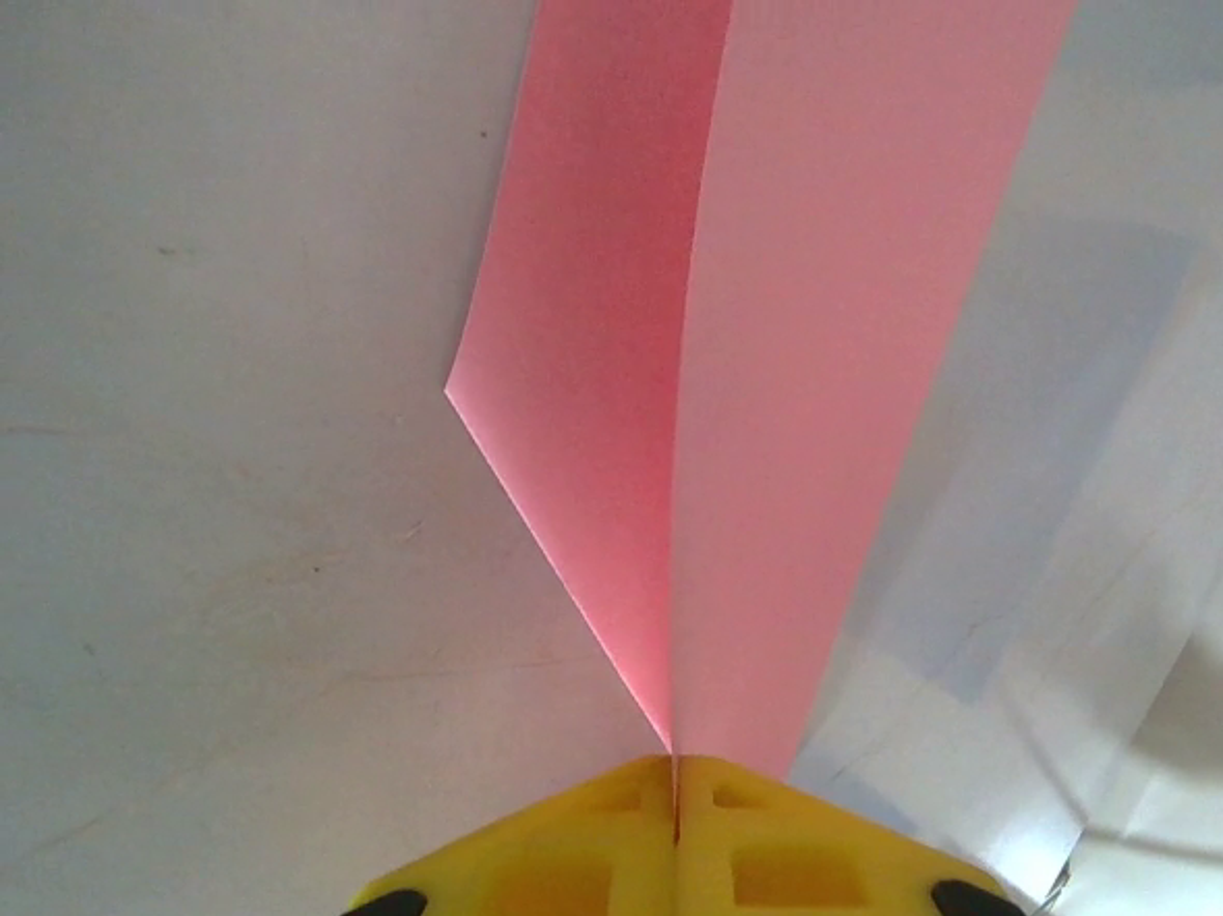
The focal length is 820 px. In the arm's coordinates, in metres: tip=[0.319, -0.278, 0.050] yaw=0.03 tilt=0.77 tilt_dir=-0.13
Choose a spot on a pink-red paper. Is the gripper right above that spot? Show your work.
Pink-red paper: pixel (749, 197)
Going straight down, the gripper lands at: (521, 666)
Offset right in the picture ≈ 0.042 m
Offset up in the picture ≈ 0.056 m
Picture right, in the arm's axes = (cos(yaw), sin(yaw)) = (cos(0.03), sin(0.03)) = (1.000, 0.030)
Picture up, in the arm's axes = (-sin(yaw), cos(yaw)) = (-0.030, 1.000)
Move = offset right * picture right + offset up * picture up = 0.042 * (1.000, 0.030) + 0.056 * (-0.030, 1.000) = (0.040, 0.057) m
Goal = tip + move = (0.319, -0.278) + (0.040, 0.057) = (0.359, -0.221) m
Distance to move = sqrt(0.040^2 + 0.057^2) = 0.070 m
Lined up (within 0.02 m)? 0.070 >= 0.02, so no
